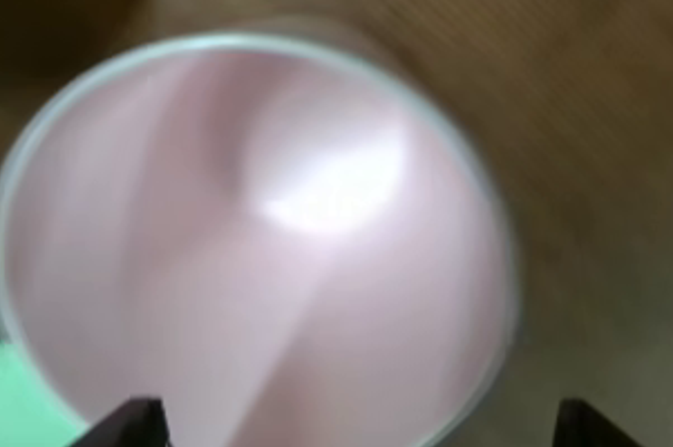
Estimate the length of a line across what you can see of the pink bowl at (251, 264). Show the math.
True span ~ 7.4 cm
Edge pixels: (76, 81), (435, 440)
Span in the image = sqrt((435 - 76)**2 + (440 - 81)**2) = 508 px
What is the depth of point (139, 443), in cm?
8.4
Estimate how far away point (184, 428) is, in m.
0.124
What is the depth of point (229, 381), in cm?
13.5
